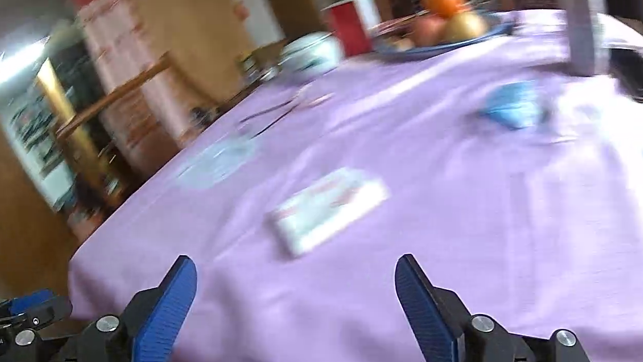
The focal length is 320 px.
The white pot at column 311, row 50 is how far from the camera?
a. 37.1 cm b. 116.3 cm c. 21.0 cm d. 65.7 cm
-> d
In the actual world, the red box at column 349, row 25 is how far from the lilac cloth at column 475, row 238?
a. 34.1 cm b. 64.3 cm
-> b
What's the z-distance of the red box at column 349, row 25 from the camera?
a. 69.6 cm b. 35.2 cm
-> a
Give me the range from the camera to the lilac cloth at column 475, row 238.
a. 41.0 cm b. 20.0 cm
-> b
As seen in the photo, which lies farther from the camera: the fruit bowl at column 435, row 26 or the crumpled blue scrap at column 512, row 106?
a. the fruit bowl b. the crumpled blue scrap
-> a
